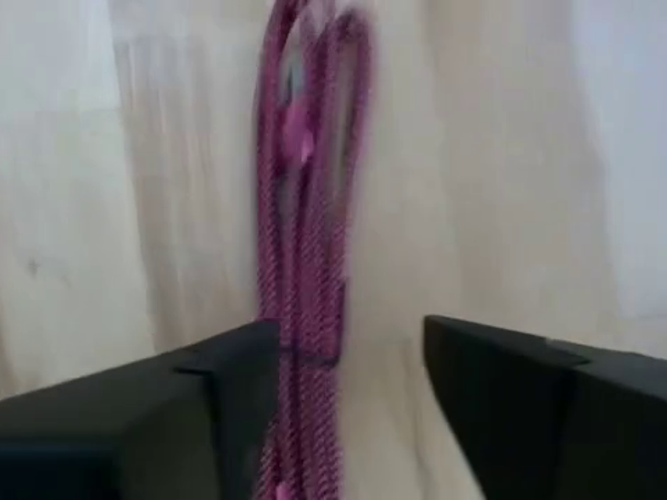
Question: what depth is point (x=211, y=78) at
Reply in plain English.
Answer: It's roughly 13.3 cm from the lens.

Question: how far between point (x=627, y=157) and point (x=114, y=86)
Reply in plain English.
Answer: That's roughly 15.9 cm.

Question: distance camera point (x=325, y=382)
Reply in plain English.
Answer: 12.4 cm or so.

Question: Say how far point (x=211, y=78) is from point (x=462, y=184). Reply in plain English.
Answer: About 8.2 cm apart.

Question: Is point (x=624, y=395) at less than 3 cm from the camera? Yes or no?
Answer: no

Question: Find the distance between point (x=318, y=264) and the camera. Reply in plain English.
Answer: Roughly 12.4 cm.

